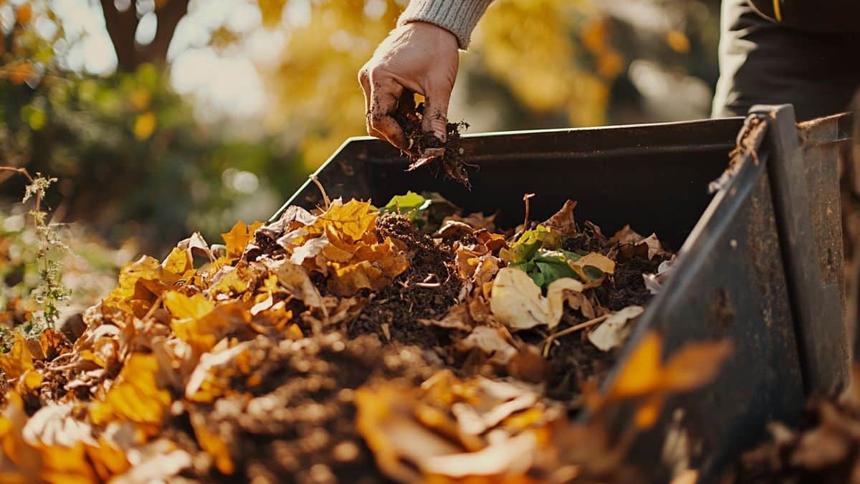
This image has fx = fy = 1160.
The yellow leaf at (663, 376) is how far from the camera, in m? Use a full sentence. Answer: The yellow leaf at (663, 376) is at a depth of 0.812 m.
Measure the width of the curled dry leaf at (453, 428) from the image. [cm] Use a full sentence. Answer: From the image, the width of the curled dry leaf at (453, 428) is estimated at 7.3 cm.
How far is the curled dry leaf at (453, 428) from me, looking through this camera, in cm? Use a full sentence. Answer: From the lens, the curled dry leaf at (453, 428) is about 84.1 cm away.
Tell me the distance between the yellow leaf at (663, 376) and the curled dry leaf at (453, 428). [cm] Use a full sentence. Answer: The distance from the yellow leaf at (663, 376) to the curled dry leaf at (453, 428) is 15.5 cm.
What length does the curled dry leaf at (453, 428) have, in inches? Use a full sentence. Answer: The maximum extent of the curled dry leaf at (453, 428) is roughly 5.5 in.
